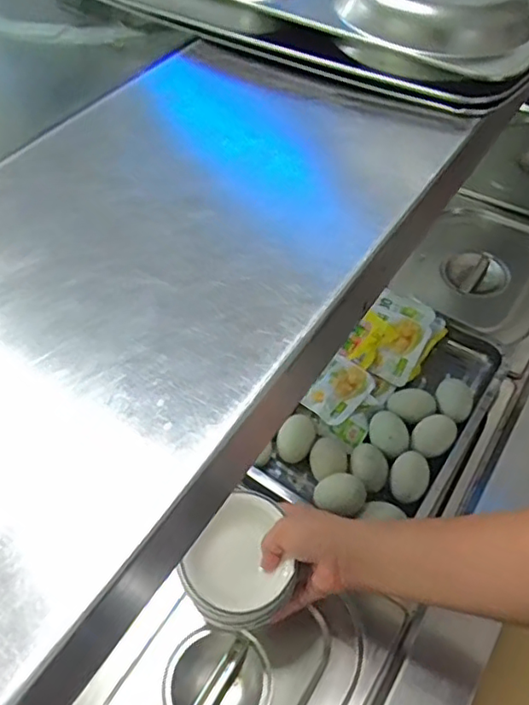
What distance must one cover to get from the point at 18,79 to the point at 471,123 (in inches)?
49.69

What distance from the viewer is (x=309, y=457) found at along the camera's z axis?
71.7 centimetres

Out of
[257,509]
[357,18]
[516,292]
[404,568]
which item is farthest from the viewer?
[516,292]

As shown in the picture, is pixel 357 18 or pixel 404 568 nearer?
pixel 357 18

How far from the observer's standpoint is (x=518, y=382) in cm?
80.1

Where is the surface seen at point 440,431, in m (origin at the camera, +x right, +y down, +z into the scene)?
(0.213, 0.095, 0.723)

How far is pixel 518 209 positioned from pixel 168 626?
83.9 cm

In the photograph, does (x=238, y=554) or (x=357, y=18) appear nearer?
(x=357, y=18)

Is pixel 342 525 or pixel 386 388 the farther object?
pixel 386 388

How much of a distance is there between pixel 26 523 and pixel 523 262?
1.09 metres

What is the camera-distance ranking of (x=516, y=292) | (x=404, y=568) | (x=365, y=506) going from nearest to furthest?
(x=404, y=568), (x=365, y=506), (x=516, y=292)

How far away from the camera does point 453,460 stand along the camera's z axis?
70.9cm

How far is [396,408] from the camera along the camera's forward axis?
754 mm

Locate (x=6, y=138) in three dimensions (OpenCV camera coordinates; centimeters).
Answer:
(-62.9, -52.2, 145.6)

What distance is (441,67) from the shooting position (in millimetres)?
305

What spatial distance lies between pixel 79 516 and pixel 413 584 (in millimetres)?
944

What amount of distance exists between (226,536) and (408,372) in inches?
12.38

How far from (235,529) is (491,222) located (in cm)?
68.2

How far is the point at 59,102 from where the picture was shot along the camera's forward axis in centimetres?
129.5

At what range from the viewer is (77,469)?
1312 mm

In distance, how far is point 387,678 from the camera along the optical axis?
1.970 ft

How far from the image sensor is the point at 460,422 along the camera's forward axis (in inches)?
28.68

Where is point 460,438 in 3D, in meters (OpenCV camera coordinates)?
(0.235, 0.103, 0.717)
